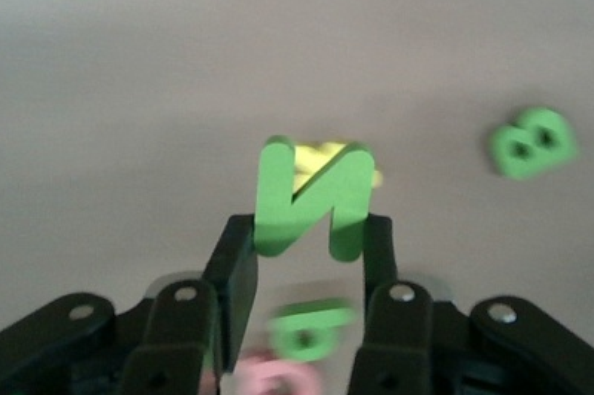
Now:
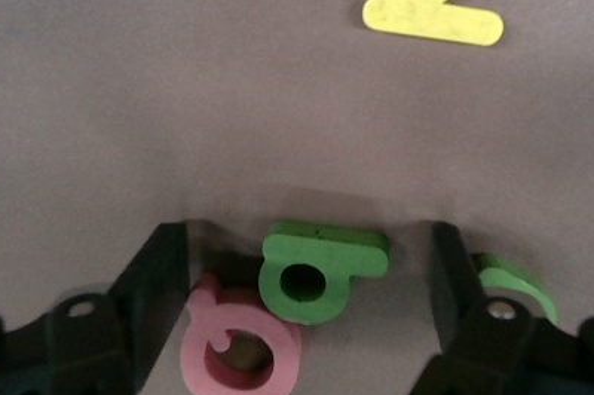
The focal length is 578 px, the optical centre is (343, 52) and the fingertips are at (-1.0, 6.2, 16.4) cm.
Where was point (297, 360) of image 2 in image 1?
[310, 385]
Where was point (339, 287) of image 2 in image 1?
[325, 337]
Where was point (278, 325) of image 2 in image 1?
[295, 369]
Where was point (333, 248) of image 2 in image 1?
[317, 316]
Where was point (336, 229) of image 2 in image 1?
[318, 303]
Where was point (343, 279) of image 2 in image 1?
[326, 332]
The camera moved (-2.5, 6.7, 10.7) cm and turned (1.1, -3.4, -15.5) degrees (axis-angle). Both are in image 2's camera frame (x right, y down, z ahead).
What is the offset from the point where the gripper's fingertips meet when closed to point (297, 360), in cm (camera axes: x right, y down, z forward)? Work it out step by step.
Same point in image 1: (310, 385)
Lens distortion: too large to triangulate
Depth ~ 15.2 cm
Right of the camera = (x - centre x) * depth / focal length = (297 - 343) * 15.2 / 578 = -1.2 cm
Down from the camera = (y - centre y) * depth / focal length = (360 - 52) * 15.2 / 578 = 8.1 cm
From the fingertips = (right, down, depth) - fingertips = (-1.2, 8.1, 15.2) - (-1.0, 6.2, 16.4) = (-0.2, 1.9, -1.2) cm
Would closing now pinch that exact spot? no
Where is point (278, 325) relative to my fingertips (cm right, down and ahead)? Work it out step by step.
Same point in image 1: (295, 369)
Lens distortion: small, but there's too little parallax to triangulate reliably
Depth ~ 15.0 cm
Right of the camera = (x - centre x) * depth / focal length = (278 - 343) * 15.0 / 578 = -1.7 cm
Down from the camera = (y - centre y) * depth / focal length = (325 - 52) * 15.0 / 578 = 7.1 cm
From the fingertips = (right, down, depth) - fingertips = (-1.7, 7.1, 15.0) - (-1.0, 6.2, 16.4) = (-0.7, 0.9, -1.4) cm
Would closing now pinch that exact spot? yes
